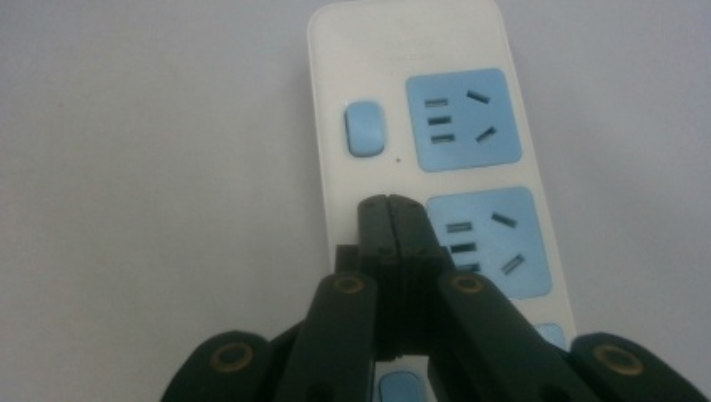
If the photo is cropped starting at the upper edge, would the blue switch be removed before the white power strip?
No
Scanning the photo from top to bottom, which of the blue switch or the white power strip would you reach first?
The white power strip
